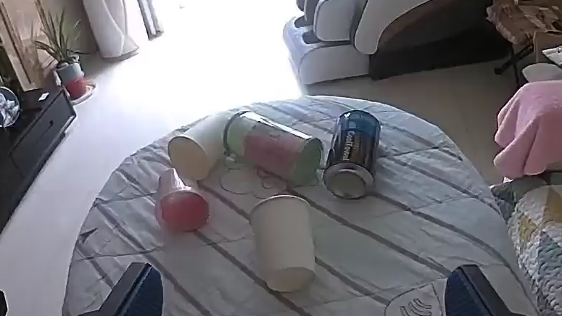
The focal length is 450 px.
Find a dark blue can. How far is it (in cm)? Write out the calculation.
Location: (352, 156)
Opposite edges: (328, 151), (376, 158)
Apparent size = sqrt((376 - 328)**2 + (158 - 151)**2) = 49 px
Real size ~ 6.1 cm
Distance from the camera = focal length * real size / apparent size = 450 * 6.1 / 49 = 56.0 cm
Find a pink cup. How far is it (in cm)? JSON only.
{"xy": [180, 209], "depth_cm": 54.2}
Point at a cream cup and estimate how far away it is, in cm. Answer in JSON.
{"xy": [193, 146], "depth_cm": 59.9}
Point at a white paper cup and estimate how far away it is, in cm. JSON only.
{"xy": [283, 242], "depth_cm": 46.0}
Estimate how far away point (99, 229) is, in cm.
57.5
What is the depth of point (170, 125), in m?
2.070
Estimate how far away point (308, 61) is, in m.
2.095
